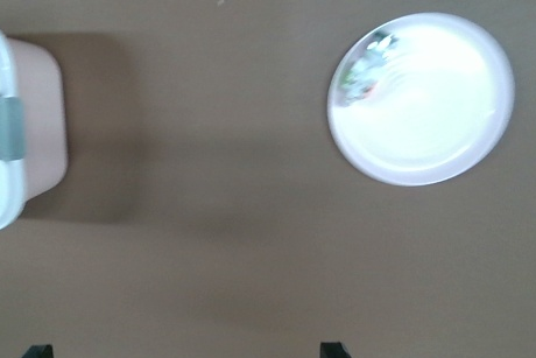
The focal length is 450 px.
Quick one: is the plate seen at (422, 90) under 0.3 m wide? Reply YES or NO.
YES

